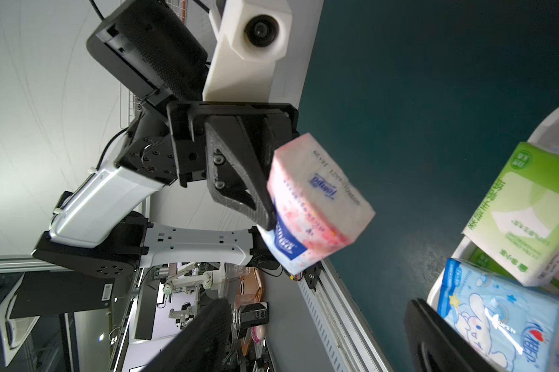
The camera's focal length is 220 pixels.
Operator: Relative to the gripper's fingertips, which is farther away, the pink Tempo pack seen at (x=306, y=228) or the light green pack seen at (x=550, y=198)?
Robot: light green pack
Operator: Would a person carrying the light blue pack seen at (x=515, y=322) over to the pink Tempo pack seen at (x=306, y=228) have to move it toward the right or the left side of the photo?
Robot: left
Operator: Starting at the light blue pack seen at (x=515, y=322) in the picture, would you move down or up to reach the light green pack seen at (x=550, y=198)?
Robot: up
